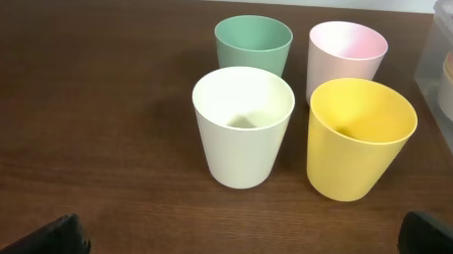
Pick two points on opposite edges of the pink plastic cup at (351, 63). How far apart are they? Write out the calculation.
True size ≈ 6.8 cm
Edge pixels: (308, 61), (378, 65)
Apparent size = √((378 - 308)² + (65 - 61)²) = 70 px
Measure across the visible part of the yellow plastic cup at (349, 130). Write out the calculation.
True size ≈ 10.2 cm
Edge pixels: (311, 183), (383, 85)
Apparent size = √((383 - 311)² + (183 - 85)²) = 122 px
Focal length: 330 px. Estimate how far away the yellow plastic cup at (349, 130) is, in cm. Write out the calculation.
Depth = focal length · true size / apparent size = 330 · 10.2 / 122 = 27.6 cm
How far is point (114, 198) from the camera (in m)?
0.28
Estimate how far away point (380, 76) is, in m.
0.43
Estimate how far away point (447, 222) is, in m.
0.27
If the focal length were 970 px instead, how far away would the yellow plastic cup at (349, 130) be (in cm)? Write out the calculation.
Depth = focal length · true size / apparent size = 970 · 10.2 / 122 = 81.1 cm
